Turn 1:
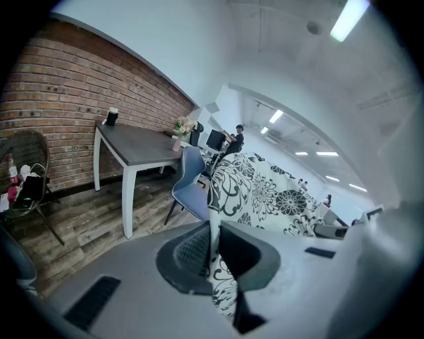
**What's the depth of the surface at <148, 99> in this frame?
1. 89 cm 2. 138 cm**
1. 89 cm

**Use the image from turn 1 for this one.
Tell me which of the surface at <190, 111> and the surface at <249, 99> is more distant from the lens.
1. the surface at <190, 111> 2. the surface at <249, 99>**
2. the surface at <249, 99>

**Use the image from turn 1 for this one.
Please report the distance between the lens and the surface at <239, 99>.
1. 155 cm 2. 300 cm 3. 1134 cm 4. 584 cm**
2. 300 cm

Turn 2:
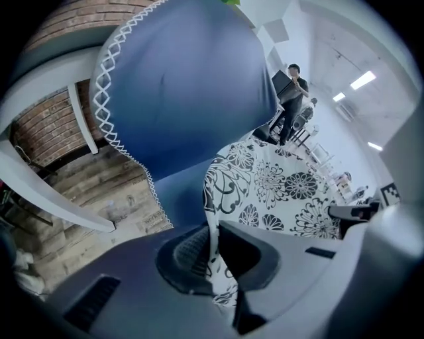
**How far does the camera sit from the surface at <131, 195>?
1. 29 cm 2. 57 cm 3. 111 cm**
2. 57 cm

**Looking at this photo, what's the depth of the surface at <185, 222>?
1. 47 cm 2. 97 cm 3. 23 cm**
3. 23 cm

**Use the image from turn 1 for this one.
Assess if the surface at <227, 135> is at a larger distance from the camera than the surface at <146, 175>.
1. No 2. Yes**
2. Yes

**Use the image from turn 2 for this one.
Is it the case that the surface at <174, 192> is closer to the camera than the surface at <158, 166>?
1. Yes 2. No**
2. No

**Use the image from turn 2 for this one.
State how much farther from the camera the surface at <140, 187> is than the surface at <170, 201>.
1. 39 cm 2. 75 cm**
1. 39 cm

